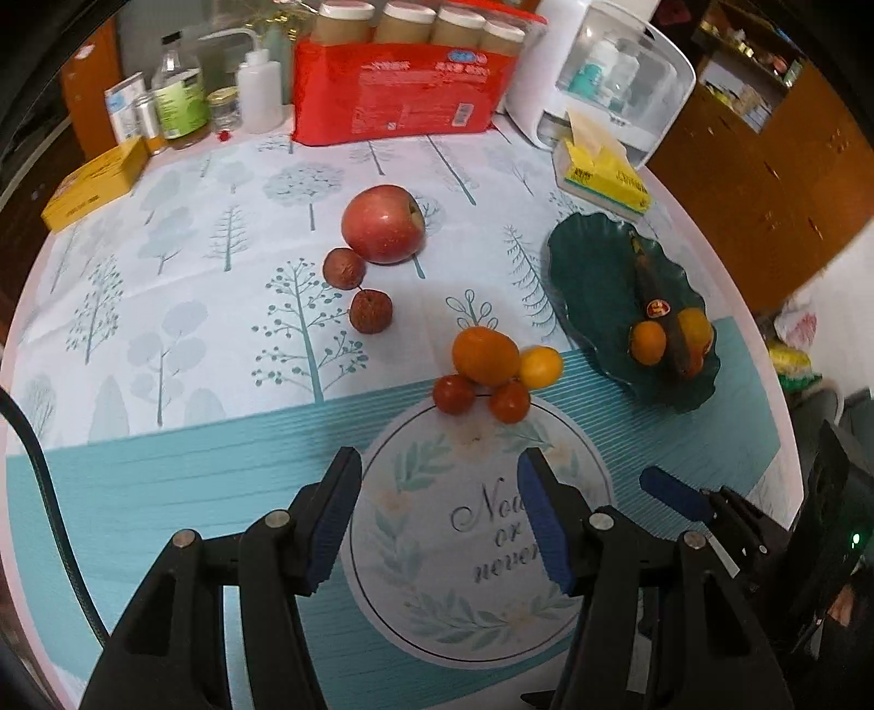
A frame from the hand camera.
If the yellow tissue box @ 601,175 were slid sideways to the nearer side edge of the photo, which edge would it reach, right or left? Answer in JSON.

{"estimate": "right"}

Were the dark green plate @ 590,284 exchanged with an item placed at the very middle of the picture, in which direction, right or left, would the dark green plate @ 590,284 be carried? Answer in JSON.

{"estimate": "left"}

